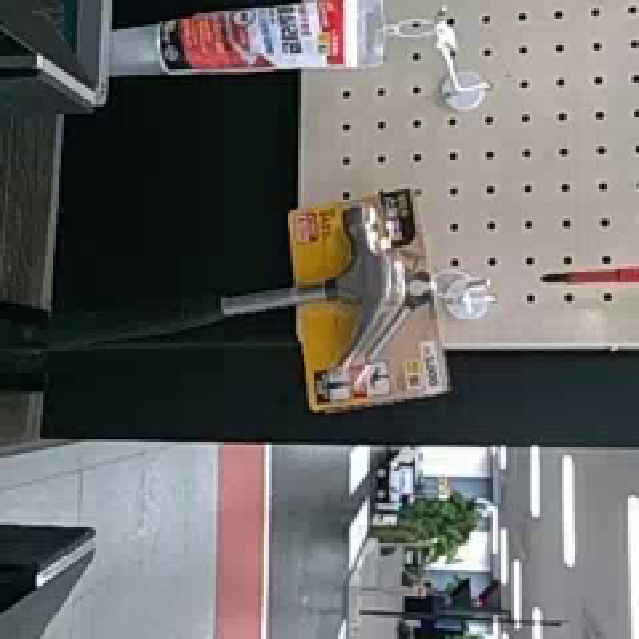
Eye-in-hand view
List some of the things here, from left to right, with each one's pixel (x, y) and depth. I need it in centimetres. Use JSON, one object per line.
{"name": "green potted plant", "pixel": [437, 528], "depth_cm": 551.0}
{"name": "white metal pegboard hook", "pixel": [461, 91], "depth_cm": 46.5}
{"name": "white metal pegboard hook", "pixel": [464, 296], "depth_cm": 44.2}

